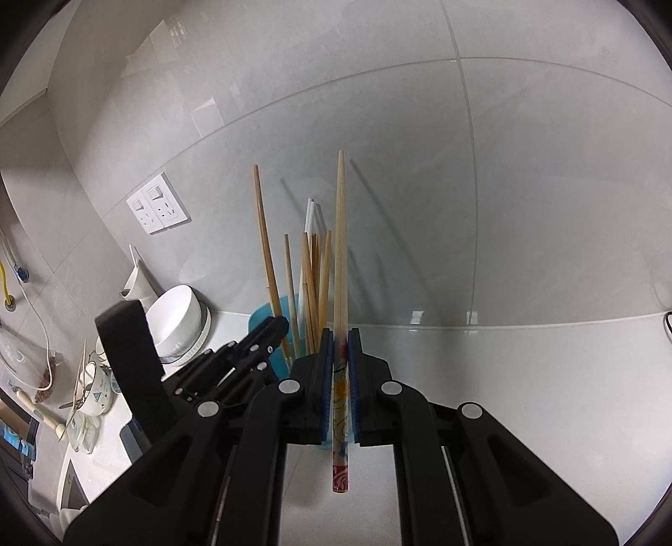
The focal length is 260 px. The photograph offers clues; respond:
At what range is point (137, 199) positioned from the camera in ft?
1.111

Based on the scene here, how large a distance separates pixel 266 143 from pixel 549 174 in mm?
270

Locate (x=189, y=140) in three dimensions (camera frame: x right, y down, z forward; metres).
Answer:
(-0.183, -0.163, 0.242)

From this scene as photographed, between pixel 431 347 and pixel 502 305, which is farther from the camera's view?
pixel 431 347

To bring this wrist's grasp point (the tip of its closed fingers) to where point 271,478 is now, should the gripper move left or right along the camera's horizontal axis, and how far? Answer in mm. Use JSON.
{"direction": "left", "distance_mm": 17}

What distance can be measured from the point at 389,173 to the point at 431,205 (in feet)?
0.165

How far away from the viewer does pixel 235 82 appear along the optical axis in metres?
0.182

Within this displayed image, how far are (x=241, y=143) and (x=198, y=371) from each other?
0.735 feet

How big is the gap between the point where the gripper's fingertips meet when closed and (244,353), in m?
0.098

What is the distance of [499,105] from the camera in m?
0.140

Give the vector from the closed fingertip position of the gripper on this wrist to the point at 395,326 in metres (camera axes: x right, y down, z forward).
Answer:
(0.082, 0.042, 0.253)

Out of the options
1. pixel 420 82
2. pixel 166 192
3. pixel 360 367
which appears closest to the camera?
pixel 360 367

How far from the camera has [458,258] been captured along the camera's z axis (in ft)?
0.852

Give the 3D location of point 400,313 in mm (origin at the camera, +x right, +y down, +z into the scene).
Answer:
(84, 55, 358)

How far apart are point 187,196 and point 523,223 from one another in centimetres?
41.8

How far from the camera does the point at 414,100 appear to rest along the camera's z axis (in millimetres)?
163

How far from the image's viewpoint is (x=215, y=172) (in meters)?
0.270

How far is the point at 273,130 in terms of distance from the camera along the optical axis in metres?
0.216

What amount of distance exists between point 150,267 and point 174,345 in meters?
0.243

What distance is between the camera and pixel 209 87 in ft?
0.618

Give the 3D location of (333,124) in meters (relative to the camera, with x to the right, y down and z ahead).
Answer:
(-0.007, -0.131, 0.197)

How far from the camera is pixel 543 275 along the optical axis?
0.233 m

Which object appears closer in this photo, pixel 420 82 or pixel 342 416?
pixel 342 416

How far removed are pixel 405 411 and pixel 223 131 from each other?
290 millimetres

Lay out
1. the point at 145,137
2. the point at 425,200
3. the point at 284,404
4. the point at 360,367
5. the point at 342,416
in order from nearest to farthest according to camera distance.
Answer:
1. the point at 284,404
2. the point at 360,367
3. the point at 342,416
4. the point at 425,200
5. the point at 145,137

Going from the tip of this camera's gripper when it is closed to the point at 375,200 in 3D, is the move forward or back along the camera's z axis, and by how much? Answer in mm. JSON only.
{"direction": "forward", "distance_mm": 114}

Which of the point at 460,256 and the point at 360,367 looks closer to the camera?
the point at 360,367
